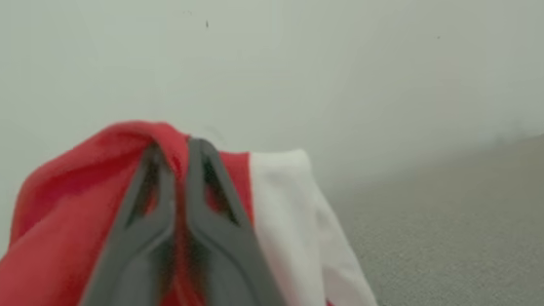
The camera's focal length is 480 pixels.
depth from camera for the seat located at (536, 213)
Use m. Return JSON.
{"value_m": 0.717}
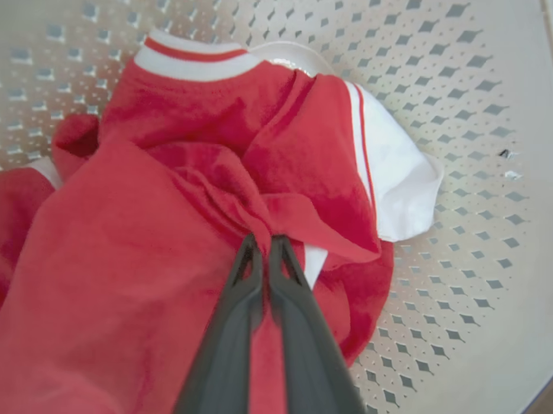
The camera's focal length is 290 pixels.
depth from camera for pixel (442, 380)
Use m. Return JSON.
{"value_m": 0.147}
